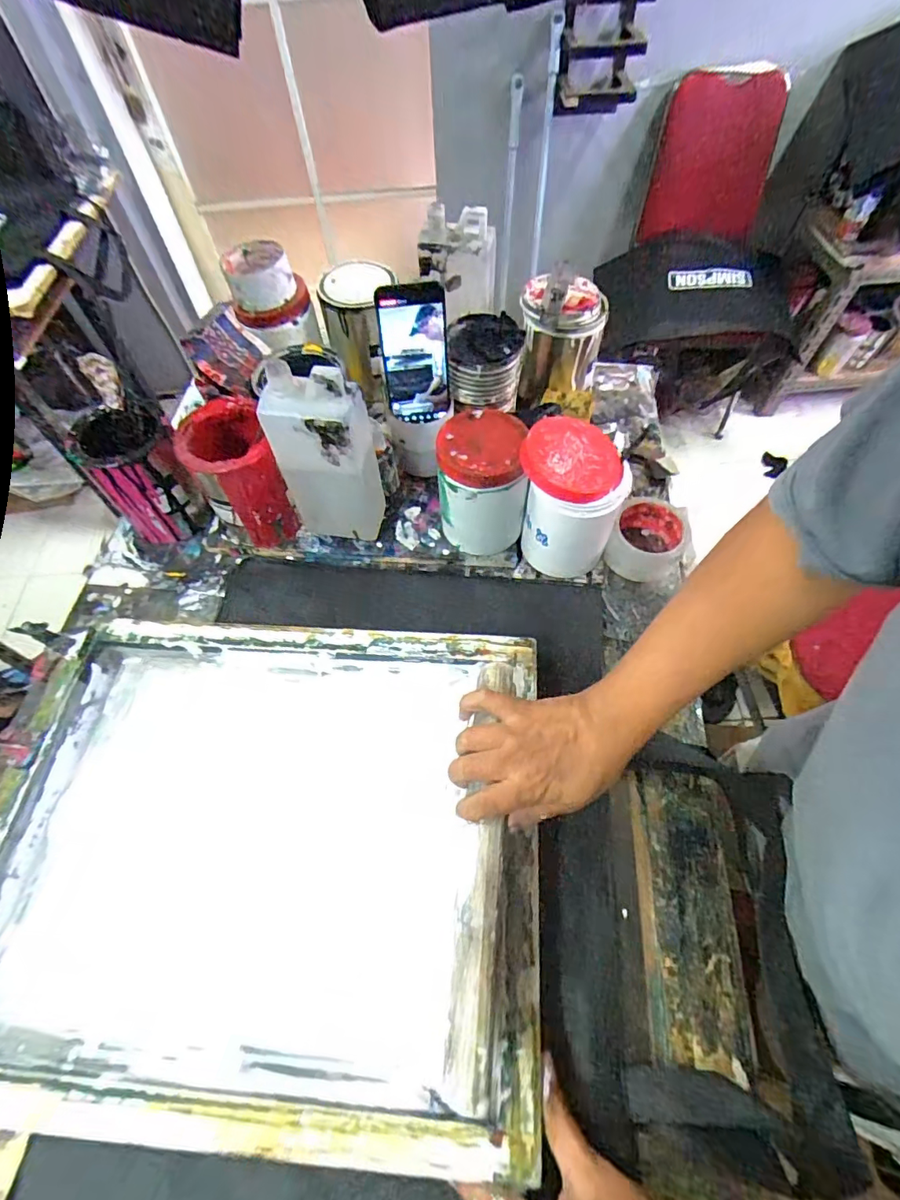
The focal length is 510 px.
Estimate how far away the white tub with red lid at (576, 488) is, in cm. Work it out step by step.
Edge pixels: (568, 416), (568, 580)
Real span parallel to the image plane ≈ 18.8 cm
Span in the image = 580 - 416 = 164 px
Depth = focal length * real span / span in the image = 510 * 18.8 / 164 = 58.5 cm
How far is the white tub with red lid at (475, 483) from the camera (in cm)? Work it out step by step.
Edge pixels: (481, 410), (484, 557)
Real span parallel to the image plane ≈ 17.1 cm
Span in the image = sqrt((484 - 481)^2 + (557 - 410)^2) = 147 px
Depth = focal length * real span / span in the image = 510 * 17.1 / 147 = 59.3 cm
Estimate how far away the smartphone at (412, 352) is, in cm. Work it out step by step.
Edge pixels: (408, 282), (417, 423)
Real span parallel to the image plane ≈ 16.5 cm
Span in the image = sqrt((417 - 408)^2 + (423 - 282)^2) = 141 px
Depth = focal length * real span / span in the image = 510 * 16.5 / 141 = 59.7 cm
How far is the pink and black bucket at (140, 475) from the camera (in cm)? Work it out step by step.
Edge pixels: (96, 408), (188, 540)
Real span parallel to the image plane ≈ 19.9 cm
Span in the image = sqrt((188 - 96)^2 + (540 - 408)^2) = 161 px
Depth = focal length * real span / span in the image = 510 * 19.9 / 161 = 63.0 cm
